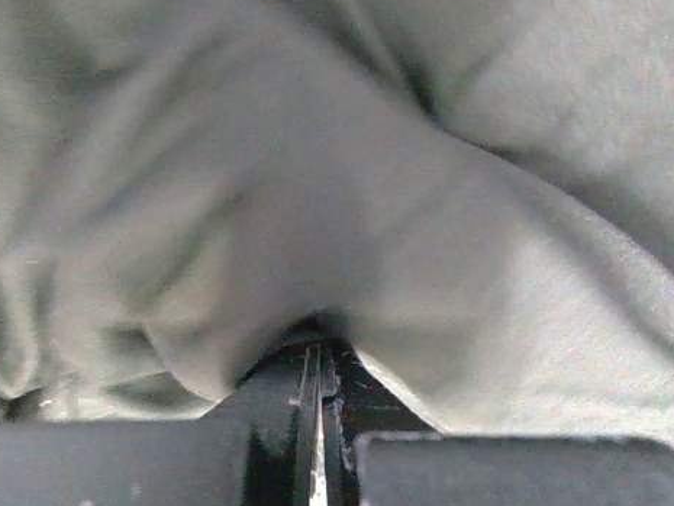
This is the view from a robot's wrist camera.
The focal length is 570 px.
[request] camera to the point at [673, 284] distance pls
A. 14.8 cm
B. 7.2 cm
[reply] A
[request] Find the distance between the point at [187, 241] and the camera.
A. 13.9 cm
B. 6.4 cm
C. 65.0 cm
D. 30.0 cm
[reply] A
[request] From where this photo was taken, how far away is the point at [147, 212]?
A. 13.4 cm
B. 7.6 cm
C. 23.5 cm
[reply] A
